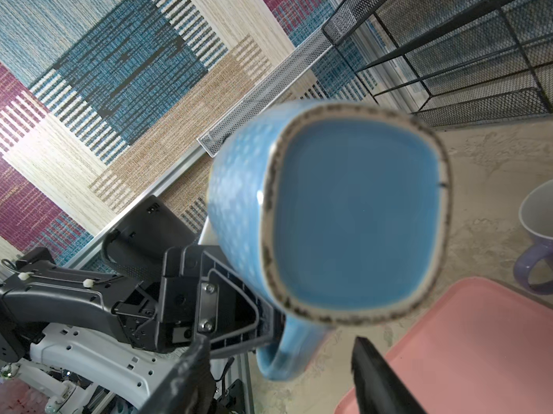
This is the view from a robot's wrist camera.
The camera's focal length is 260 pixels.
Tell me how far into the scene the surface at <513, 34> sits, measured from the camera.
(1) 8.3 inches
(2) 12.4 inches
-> (2) 12.4 inches
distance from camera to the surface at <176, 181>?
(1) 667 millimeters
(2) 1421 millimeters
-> (1) 667 millimeters
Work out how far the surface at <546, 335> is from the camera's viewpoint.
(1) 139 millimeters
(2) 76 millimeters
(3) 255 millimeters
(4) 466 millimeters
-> (3) 255 millimeters
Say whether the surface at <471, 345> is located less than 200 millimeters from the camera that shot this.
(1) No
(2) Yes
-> (1) No
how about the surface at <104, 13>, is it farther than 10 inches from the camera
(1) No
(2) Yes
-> (2) Yes
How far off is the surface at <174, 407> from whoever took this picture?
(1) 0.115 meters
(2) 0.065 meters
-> (2) 0.065 meters
